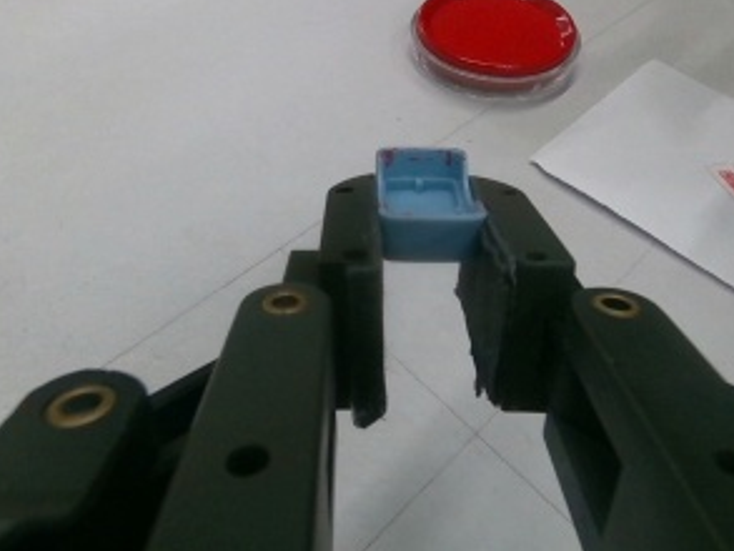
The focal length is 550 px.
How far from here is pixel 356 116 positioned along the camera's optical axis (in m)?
0.238

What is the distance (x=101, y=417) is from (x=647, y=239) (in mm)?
196

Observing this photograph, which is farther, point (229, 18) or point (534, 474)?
point (229, 18)

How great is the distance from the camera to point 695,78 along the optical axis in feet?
0.842

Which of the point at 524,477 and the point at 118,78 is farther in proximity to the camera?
the point at 118,78

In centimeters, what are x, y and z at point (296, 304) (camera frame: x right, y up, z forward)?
(-1.0, -0.4, 7.5)

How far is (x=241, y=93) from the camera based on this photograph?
246 mm

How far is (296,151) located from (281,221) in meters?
0.038

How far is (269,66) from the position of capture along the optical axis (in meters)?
0.259

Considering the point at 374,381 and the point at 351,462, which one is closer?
the point at 374,381

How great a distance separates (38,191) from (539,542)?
0.211m

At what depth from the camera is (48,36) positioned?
10.68 inches

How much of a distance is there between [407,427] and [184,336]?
0.249 feet

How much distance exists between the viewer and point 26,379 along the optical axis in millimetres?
166

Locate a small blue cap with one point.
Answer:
(427,204)

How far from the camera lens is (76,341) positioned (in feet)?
0.569

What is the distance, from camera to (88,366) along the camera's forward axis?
0.168 meters

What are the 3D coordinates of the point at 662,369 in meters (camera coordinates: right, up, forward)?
(0.033, -0.010, 0.059)
